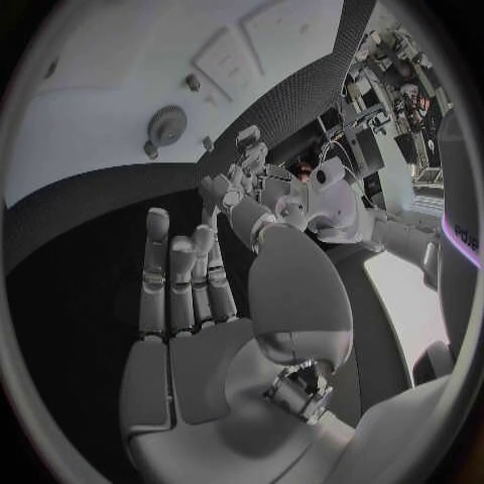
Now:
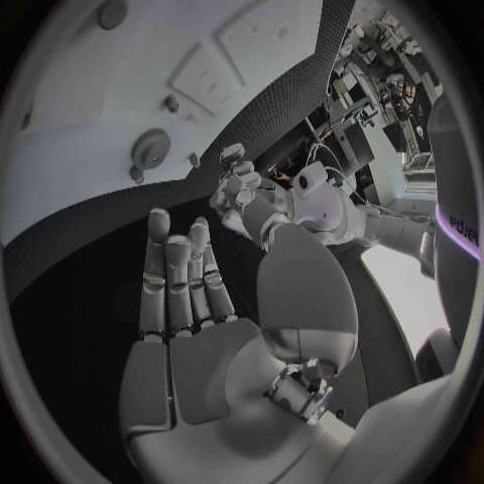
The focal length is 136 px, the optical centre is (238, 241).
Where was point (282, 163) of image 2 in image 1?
[291, 161]
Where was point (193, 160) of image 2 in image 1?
[206, 144]
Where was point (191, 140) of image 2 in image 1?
[207, 123]
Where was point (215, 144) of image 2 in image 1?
[229, 130]
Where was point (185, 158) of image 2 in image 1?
[199, 141]
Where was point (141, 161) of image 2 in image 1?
[157, 137]
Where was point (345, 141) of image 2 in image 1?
[356, 145]
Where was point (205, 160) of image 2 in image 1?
[219, 143]
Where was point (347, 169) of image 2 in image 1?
[357, 174]
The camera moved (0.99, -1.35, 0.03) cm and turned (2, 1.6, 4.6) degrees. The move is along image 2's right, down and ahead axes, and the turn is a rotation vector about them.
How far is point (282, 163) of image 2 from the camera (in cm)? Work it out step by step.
Match in image 1: (291, 161)
Lens distortion: too large to triangulate
Depth ≈ 142.5 cm
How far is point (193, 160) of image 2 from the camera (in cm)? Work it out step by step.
Match in image 1: (206, 144)
Lens distortion: too large to triangulate
Depth ≈ 25.5 cm
